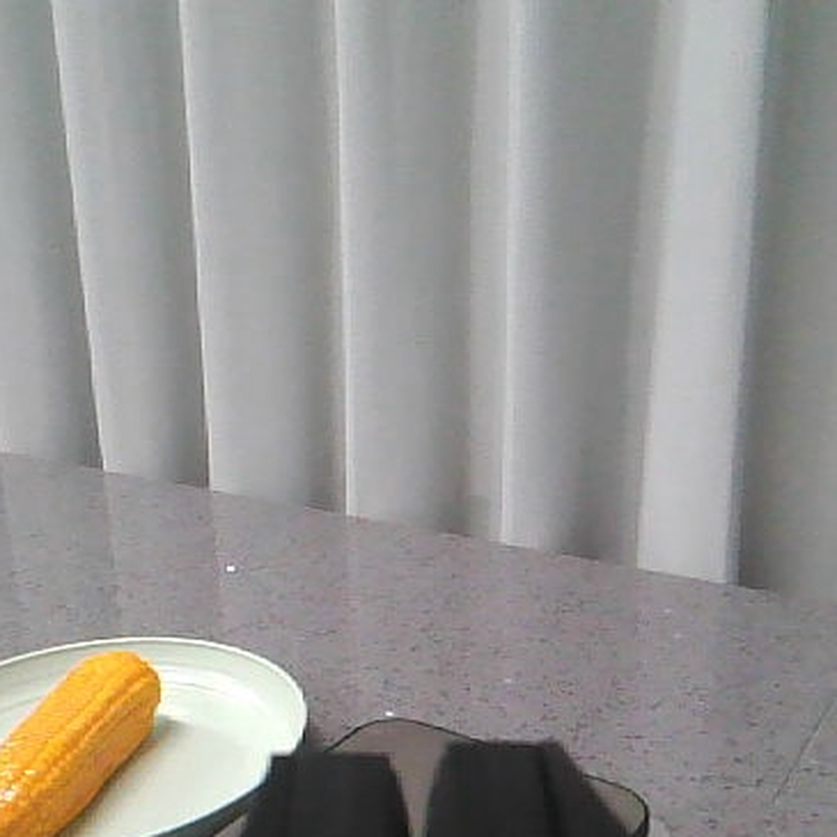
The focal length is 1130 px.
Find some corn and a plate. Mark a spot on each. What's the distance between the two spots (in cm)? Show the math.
Corn: at (58, 757), depth ≈ 48.1 cm
Plate: at (230, 712), depth ≈ 57.2 cm
Gap across the image ≈ 6.0 cm
Depth gap = 57.2 - 48.1 = 9.1 cm
Distance = √(gap across the image² + depth gap²) = √(6.0² + 9.1²) = 10.9 cm
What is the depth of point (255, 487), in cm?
96.5
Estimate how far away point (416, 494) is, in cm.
88.1
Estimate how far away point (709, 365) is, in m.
0.715
